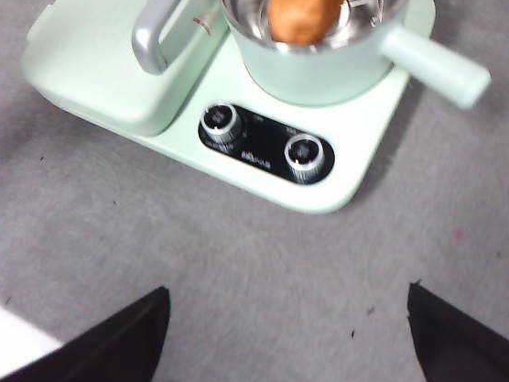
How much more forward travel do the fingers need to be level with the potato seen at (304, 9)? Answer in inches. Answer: Roughly 10 inches
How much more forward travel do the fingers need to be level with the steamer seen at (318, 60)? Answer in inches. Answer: Roughly 9 inches
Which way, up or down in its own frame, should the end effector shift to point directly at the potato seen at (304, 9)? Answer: Up
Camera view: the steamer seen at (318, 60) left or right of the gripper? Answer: Right
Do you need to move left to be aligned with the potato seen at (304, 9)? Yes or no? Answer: No
